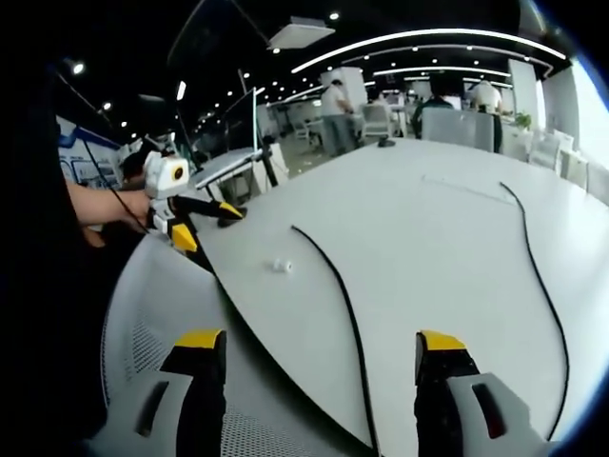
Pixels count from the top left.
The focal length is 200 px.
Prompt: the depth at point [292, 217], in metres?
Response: 0.494 metres.

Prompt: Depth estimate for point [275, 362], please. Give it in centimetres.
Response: 21.3 centimetres.

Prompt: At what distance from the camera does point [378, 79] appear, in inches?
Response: 106.9 inches.

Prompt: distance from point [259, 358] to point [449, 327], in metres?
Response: 0.241 metres.

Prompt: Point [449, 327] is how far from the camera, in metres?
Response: 0.183 metres.

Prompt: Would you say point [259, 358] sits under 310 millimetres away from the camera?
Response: Yes.

